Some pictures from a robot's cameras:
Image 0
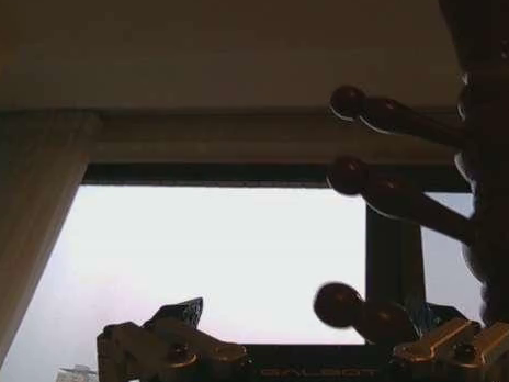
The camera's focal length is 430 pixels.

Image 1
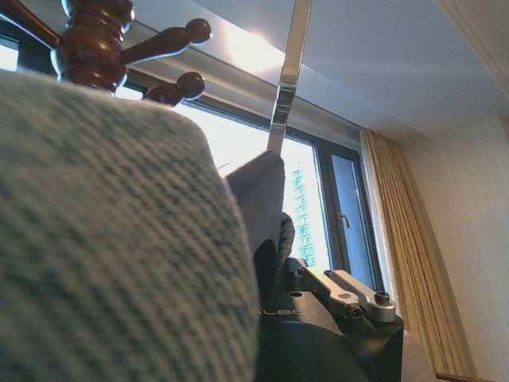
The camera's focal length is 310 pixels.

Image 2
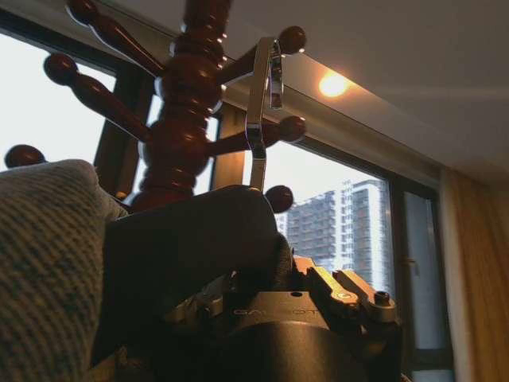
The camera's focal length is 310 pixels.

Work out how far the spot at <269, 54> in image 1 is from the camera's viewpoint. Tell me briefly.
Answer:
1.720 meters, roughly.
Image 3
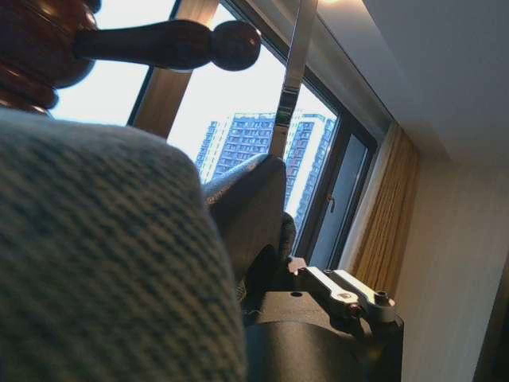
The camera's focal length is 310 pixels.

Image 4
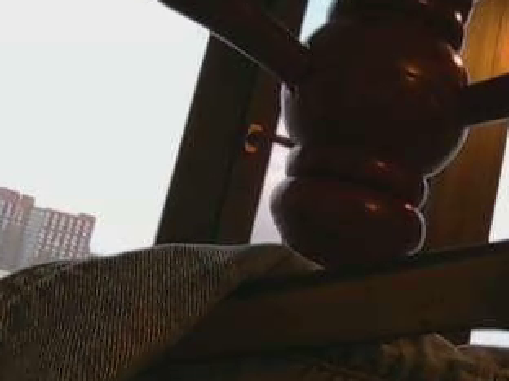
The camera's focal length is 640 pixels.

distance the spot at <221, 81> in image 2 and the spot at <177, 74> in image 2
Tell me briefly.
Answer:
roughly 0.054 meters
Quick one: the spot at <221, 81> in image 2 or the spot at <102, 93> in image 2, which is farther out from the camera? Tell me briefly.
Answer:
The spot at <221, 81> in image 2, it's more distant.
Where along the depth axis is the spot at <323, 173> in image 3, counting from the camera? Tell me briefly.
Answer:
2.178 meters, roughly.
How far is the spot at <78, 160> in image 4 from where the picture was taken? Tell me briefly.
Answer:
1.304 meters or so.
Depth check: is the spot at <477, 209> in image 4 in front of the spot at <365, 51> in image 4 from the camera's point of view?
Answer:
no
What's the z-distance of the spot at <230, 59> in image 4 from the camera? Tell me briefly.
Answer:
1.329 meters or so.
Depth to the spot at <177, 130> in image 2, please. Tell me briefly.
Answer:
The camera is 0.341 meters from the spot at <177, 130> in image 2.
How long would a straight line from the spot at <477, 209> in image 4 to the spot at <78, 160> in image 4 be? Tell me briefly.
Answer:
Best guess: 0.830 meters.
